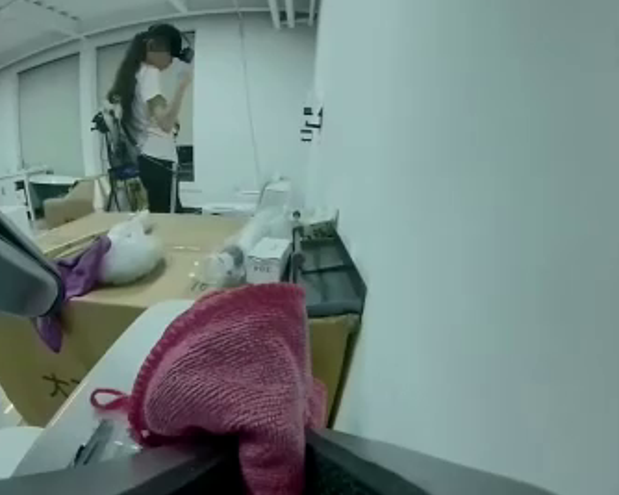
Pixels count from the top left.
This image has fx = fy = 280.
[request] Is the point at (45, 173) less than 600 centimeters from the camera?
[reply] yes
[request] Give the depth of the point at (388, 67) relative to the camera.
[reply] 33.3 centimeters
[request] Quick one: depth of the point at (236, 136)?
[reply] 373.1 centimeters
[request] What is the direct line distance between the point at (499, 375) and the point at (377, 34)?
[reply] 47.2 centimeters
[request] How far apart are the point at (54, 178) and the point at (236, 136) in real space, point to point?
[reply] 279.6 centimeters
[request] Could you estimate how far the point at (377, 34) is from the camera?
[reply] 38.5 centimeters
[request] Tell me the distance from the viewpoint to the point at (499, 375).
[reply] 11.0 centimeters
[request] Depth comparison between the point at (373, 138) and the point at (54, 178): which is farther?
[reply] the point at (54, 178)
